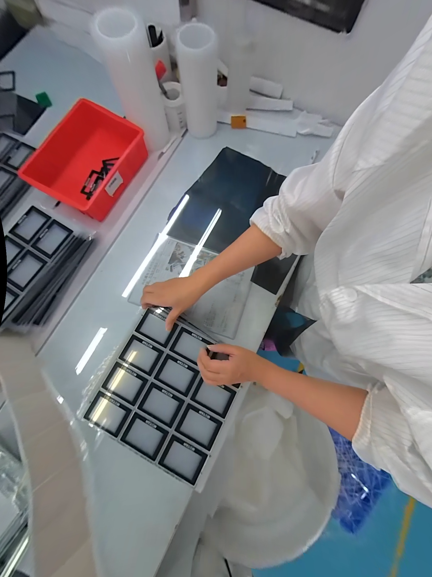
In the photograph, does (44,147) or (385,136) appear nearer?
(385,136)

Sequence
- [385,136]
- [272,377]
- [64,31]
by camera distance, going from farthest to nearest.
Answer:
[64,31] → [272,377] → [385,136]

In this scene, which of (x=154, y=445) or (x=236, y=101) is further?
(x=236, y=101)

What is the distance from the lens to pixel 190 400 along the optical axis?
1.336 feet

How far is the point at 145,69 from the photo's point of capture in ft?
1.574

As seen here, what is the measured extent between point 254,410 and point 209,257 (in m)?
0.614

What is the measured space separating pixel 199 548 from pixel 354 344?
32.19 inches

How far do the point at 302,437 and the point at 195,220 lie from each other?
1321 mm

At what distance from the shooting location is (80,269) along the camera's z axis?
0.533 m

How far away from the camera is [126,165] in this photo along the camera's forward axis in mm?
544

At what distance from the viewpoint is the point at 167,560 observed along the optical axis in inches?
18.31

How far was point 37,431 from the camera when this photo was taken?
38.3cm

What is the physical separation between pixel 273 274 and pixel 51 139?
739mm

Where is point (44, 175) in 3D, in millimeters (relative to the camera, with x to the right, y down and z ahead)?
(-476, -315, 514)

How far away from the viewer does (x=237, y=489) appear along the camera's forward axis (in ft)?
2.172

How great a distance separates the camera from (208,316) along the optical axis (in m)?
0.502

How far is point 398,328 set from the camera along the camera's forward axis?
0.570 feet

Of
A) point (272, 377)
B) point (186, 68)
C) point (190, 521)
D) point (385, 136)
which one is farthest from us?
point (190, 521)

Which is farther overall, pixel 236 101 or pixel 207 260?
pixel 236 101

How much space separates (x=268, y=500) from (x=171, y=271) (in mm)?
876

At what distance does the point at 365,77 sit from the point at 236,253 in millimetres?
710

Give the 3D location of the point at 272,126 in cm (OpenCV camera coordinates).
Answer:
(18.7, -53.5, 61.2)

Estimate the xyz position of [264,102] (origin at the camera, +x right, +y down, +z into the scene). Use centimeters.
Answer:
(16.6, -64.3, 64.0)
